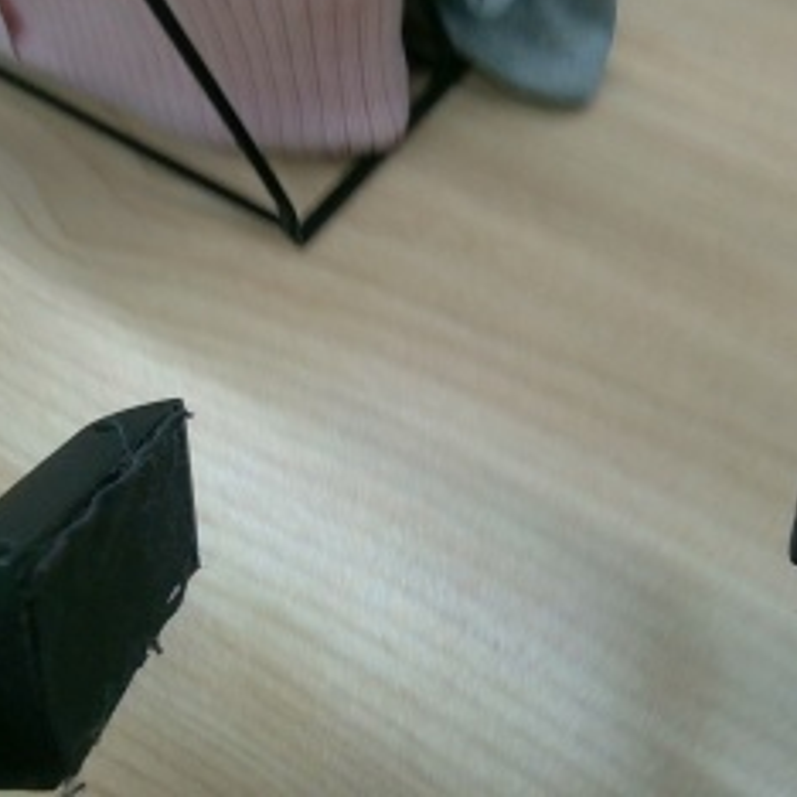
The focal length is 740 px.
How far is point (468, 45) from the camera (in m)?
0.190
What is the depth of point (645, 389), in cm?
14.7
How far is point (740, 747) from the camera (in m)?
0.116
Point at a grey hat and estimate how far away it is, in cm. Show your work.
Pixel: (529, 25)
Endpoints: (454, 42), (611, 42)
Apparent size = 611 - 454 = 157 px
Physical size ≈ 4.0 cm
Depth = focal length × physical size / apparent size = 740 × 4.0 / 157 = 18.9 cm
